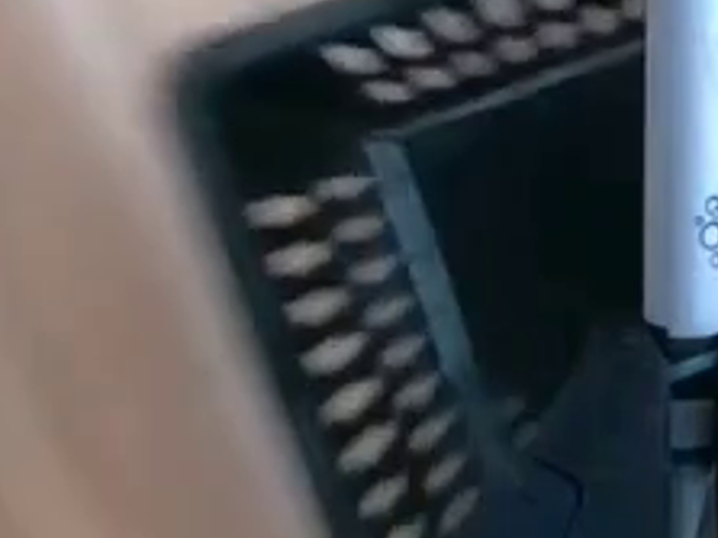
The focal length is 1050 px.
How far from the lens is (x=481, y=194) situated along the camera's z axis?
0.178 m

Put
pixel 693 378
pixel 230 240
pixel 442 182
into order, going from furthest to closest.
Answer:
1. pixel 442 182
2. pixel 230 240
3. pixel 693 378

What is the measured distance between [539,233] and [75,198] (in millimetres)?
79

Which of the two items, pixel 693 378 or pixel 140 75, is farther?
pixel 140 75

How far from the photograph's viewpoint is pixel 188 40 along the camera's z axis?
0.608 ft

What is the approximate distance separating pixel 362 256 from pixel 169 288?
43mm

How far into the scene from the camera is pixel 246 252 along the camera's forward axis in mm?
135

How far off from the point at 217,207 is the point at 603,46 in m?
0.070

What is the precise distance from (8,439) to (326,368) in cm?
8.3

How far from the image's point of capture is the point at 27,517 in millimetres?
204

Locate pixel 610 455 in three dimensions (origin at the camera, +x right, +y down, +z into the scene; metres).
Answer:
(0.018, 0.013, 0.074)

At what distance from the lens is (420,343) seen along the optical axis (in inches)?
6.90

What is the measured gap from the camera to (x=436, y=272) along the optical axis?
181 mm

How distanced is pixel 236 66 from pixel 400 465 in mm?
61

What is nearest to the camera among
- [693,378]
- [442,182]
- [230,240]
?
[693,378]

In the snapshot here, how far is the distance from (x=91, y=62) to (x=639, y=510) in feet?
0.480

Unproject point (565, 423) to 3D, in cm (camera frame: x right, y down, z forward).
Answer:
(1.6, 1.2, 8.1)

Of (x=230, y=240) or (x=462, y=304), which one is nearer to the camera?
(x=230, y=240)

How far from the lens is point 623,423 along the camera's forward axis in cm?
7.9

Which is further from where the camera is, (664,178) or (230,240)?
(230,240)

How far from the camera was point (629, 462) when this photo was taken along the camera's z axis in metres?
0.072

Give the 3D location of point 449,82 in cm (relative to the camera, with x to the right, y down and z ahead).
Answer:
(1.4, -2.9, 16.1)

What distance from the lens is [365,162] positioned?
0.176m
